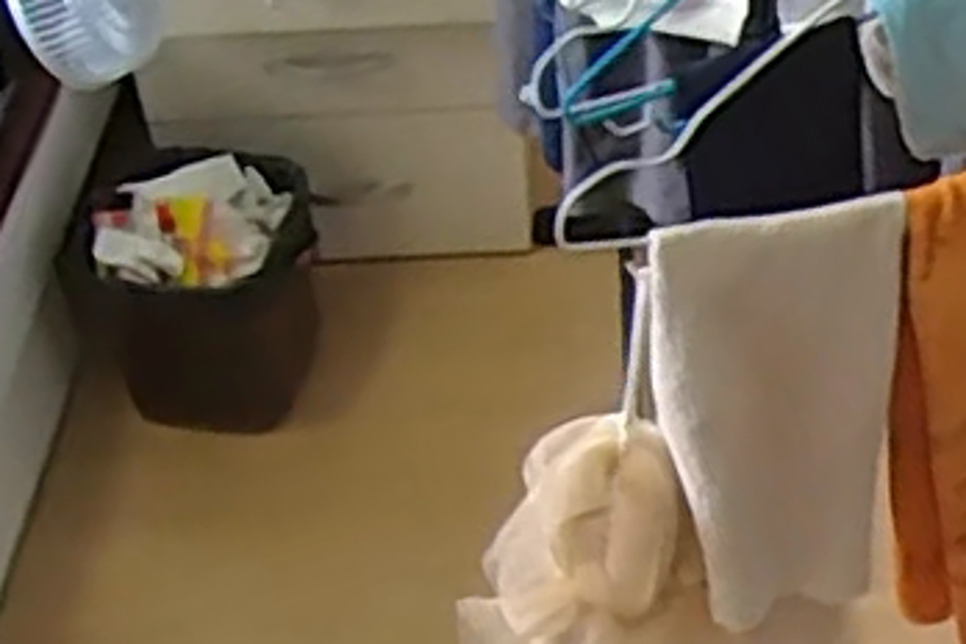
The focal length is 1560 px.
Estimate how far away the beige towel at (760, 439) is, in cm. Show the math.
Endpoints: (757, 215), (757, 626)
True size ≈ 21.1 cm
Size in the image = 626 - 215 = 411 px
Depth = focal length * true size / size in the image = 1560 * 21.1 / 411 = 80.1 cm
